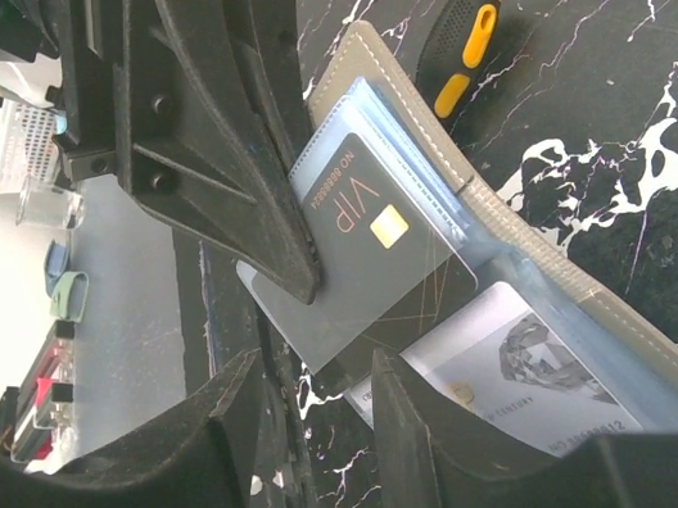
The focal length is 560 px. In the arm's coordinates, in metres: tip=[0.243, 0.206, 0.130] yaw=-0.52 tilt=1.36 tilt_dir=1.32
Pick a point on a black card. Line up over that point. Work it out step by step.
Black card: at (399, 282)
Going straight down, the gripper lands at: (552, 401)
Offset right in the picture ≈ 0.015 m, ignoring height (the point only appears left of the landing spot because of the viewpoint)
Offset up in the picture ≈ 0.022 m
Picture right, in the arm's axes = (cos(yaw), sin(yaw)) = (cos(-0.52), sin(-0.52)) = (0.868, -0.497)
Picture up, in the arm's axes = (-sin(yaw), cos(yaw)) = (0.497, 0.868)
Move = offset right * picture right + offset up * picture up = 0.015 * (0.868, -0.497) + 0.022 * (0.497, 0.868) = (0.024, 0.012) m
Goal = tip + move = (0.243, 0.206) + (0.024, 0.012) = (0.267, 0.218) m
Length of the move = sqrt(0.024^2 + 0.012^2) = 0.027 m
Lined up before the move (within 0.02 m)? 0.027 >= 0.02, so no
